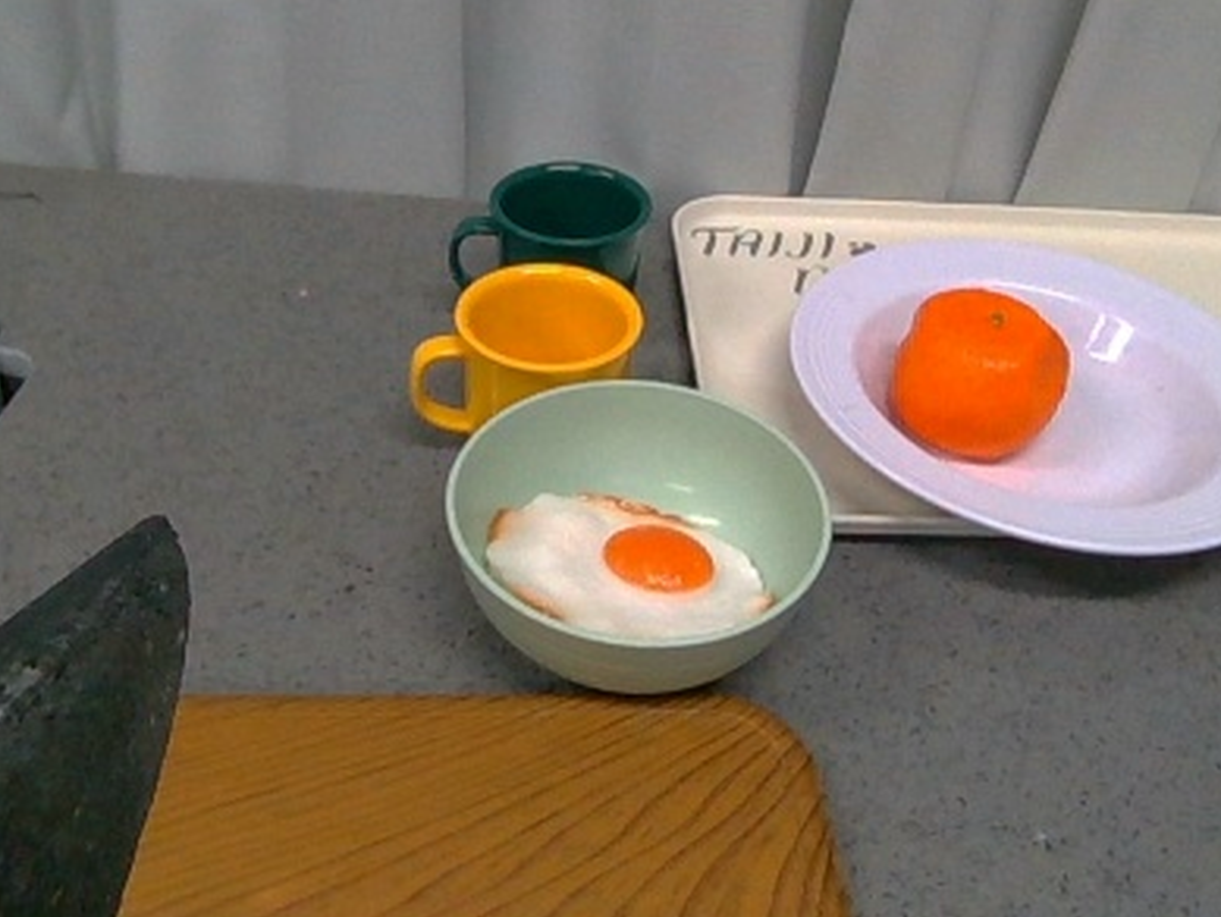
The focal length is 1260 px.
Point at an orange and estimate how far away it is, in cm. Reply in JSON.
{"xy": [980, 365], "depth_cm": 52.3}
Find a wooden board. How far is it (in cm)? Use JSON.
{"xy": [513, 880], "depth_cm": 36.2}
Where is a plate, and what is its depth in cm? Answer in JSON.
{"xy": [1175, 444], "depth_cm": 57.0}
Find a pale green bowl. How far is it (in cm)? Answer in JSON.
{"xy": [682, 450], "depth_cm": 49.5}
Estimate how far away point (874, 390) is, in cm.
57.5
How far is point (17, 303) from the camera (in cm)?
63.1
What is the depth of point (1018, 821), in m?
0.403
